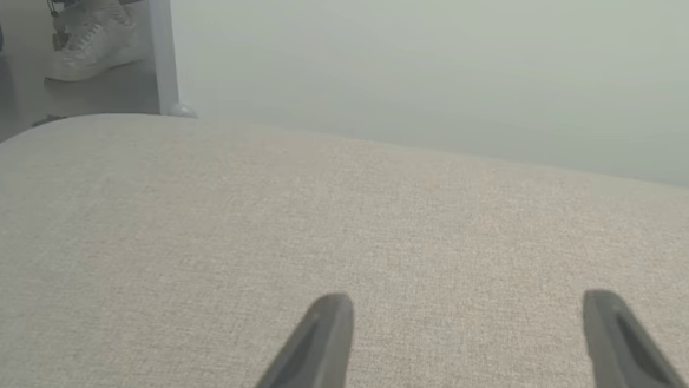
| 3D dist the point at (107, 83) to the point at (671, 15) | 155.7 cm |
| distance from camera to the point at (440, 276) | 32.9 cm |
| the point at (385, 231) ↔ the point at (99, 8) distance | 180.6 cm |
| d_depth(the point at (671, 15), the point at (548, 184)) | 23.0 cm |
| closer to viewer the point at (2, 11) vs the point at (107, 83) | The point at (107, 83) |
| range to the point at (385, 231) | 37.3 cm |
